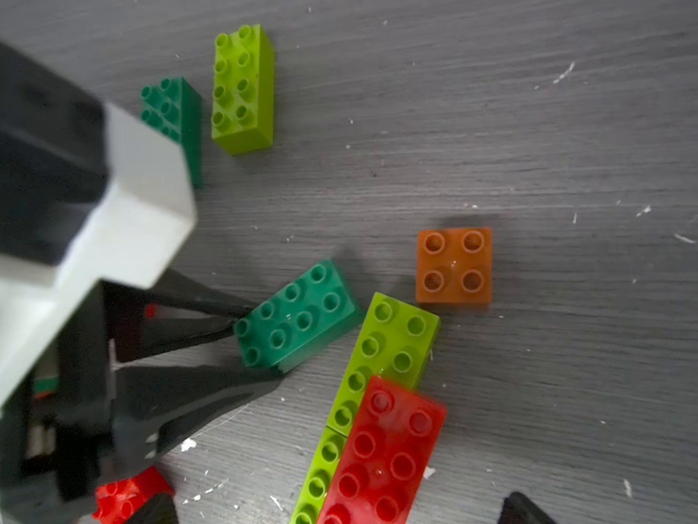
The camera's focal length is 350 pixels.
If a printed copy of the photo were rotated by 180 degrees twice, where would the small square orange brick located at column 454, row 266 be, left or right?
right
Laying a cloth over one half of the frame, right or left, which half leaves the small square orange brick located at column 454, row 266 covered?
right
